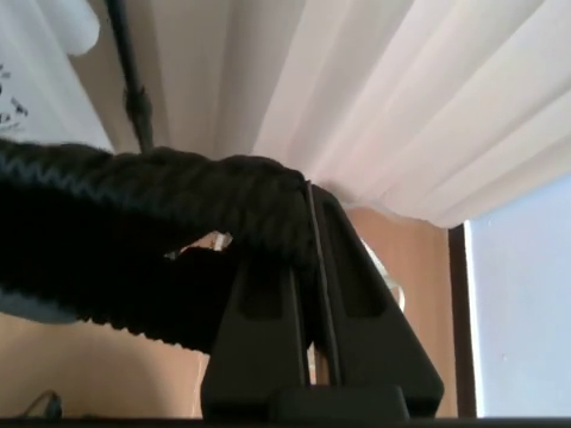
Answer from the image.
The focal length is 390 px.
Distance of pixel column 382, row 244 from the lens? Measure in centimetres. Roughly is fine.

Seen from the camera, pixel column 382, row 244 lies at a depth of 140 centimetres.

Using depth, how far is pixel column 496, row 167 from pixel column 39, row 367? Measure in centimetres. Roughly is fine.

The 3D distance between pixel column 496, row 167 and pixel column 39, row 367 comes to 134 centimetres.

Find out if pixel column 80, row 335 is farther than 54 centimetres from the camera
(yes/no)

yes

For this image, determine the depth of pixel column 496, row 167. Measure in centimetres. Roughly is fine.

The camera is separated from pixel column 496, row 167 by 103 centimetres.

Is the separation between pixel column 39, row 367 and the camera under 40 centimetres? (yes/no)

no

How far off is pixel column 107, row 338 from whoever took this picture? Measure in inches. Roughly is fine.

Pixel column 107, row 338 is at a depth of 43 inches.

